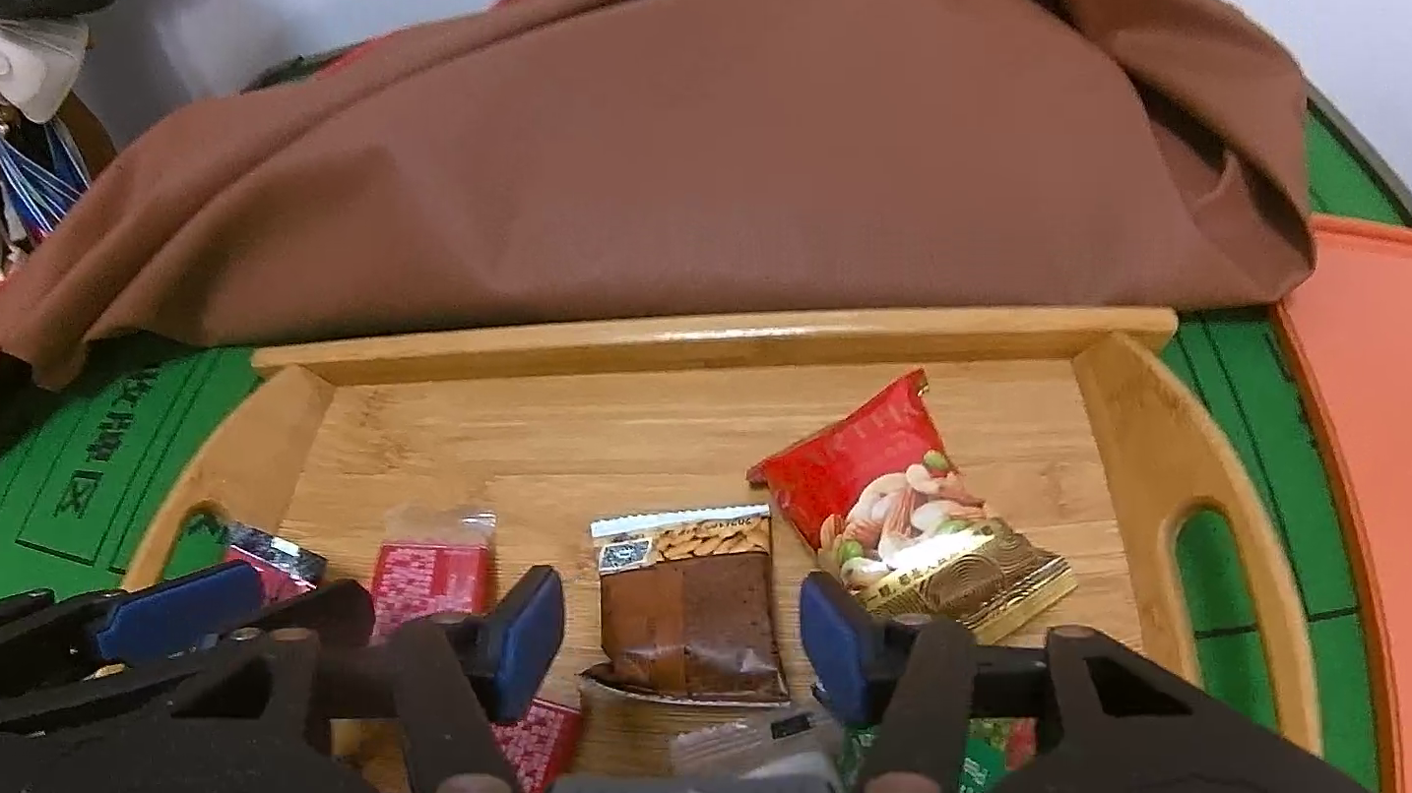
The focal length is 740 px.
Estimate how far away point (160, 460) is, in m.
0.297
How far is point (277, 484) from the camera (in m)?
0.254
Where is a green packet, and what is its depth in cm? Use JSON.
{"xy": [987, 758], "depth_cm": 13.2}
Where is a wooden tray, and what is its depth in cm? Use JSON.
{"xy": [1058, 411], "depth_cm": 23.0}
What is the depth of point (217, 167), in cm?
29.7
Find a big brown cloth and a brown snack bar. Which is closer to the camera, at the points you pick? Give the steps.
Big brown cloth: at (948, 95), depth ≈ 28.9 cm
Brown snack bar: at (686, 579), depth ≈ 19.7 cm
Comparison: 19.7 < 28.9
Answer: brown snack bar
